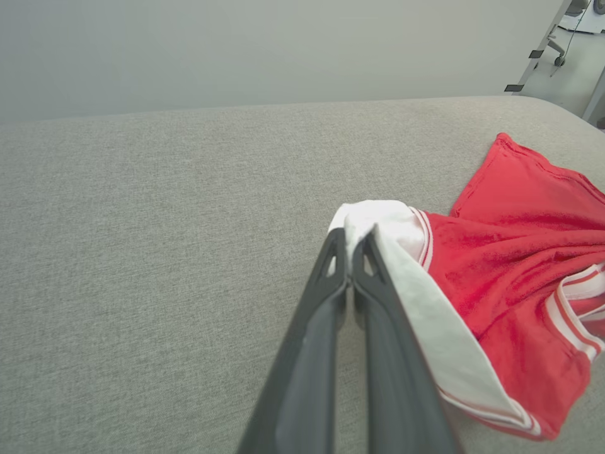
the surface at (108, 192) z distance from camera (meters) ... 0.28
camera depth of the surface at (349, 42) (meters) ... 0.59
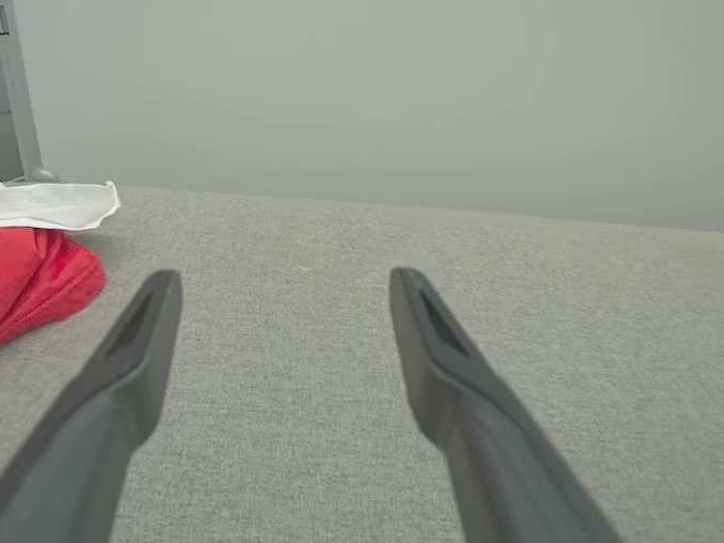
the surface at (490, 75) z distance from camera (meters) ... 0.63
camera depth of the surface at (426, 380) (meters) ... 0.09
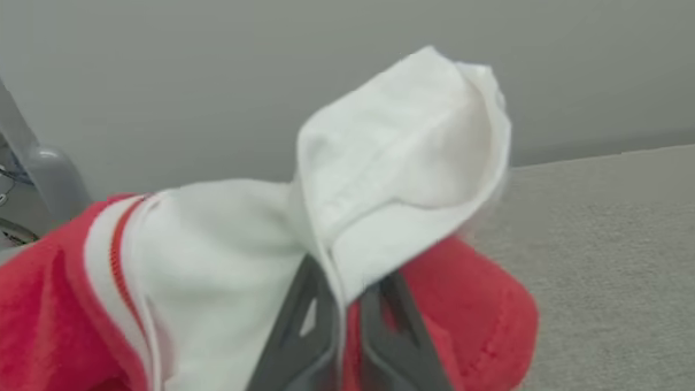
the surface at (671, 219) z distance from camera (meters) ... 0.33
camera depth of the surface at (607, 308) (meters) ... 0.28
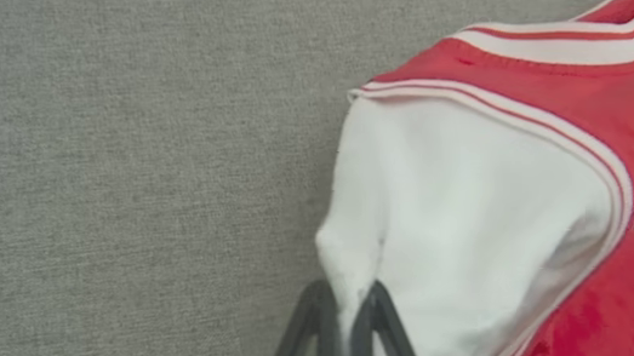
the surface at (137, 294) z distance from camera (meters) ... 0.19
camera depth of the surface at (605, 322) (meters) ... 0.20
